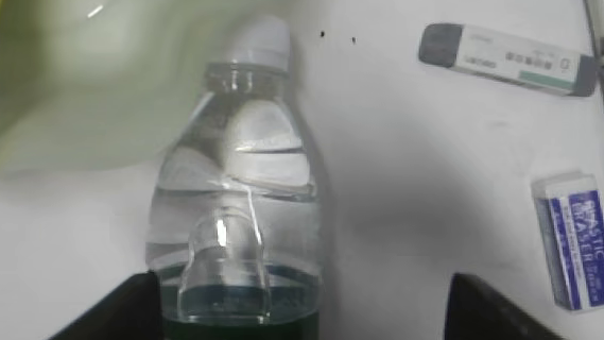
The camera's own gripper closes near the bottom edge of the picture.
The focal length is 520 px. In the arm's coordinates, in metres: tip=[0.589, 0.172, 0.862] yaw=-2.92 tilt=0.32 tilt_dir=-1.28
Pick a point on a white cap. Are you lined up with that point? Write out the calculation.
White cap: at (260, 44)
Spot straight below the gripper: (302, 279)
Gap right in the picture ~ -0.013 m
Gap up in the picture ~ 0.073 m
Picture right, in the arm's axes = (cos(yaw), sin(yaw)) = (cos(-2.92), sin(-2.92)) = (-0.976, -0.220)
Picture up, in the arm's axes = (-sin(yaw), cos(yaw)) = (0.220, -0.976)
Move = gap right * picture right + gap up * picture up = -0.013 * (-0.976, -0.220) + 0.073 * (0.220, -0.976) = (0.029, -0.068) m
Target = tip + move = (0.589, 0.172) + (0.029, -0.068) = (0.618, 0.104) m
Distance to move = sqrt(0.029**2 + (-0.068)**2) = 0.074 m
Lined up (within 0.02 m)? 0.074 >= 0.02, so no
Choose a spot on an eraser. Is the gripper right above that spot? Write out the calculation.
Eraser: at (567, 198)
Spot straight below the gripper: (302, 279)
Gap right in the picture ~ 0.099 m
Gap up in the picture ~ 0.022 m
Picture right, in the arm's axes = (cos(yaw), sin(yaw)) = (cos(-2.92), sin(-2.92)) = (-0.976, -0.220)
Picture up, in the arm's axes = (-sin(yaw), cos(yaw)) = (0.220, -0.976)
Move = gap right * picture right + gap up * picture up = 0.099 * (-0.976, -0.220) + 0.022 * (0.220, -0.976) = (-0.092, -0.043) m
Target = tip + move = (0.589, 0.172) + (-0.092, -0.043) = (0.497, 0.129) m
Distance to move = sqrt((-0.092)**2 + (-0.043)**2) = 0.102 m
Lined up (within 0.02 m)? 0.102 >= 0.02, so no
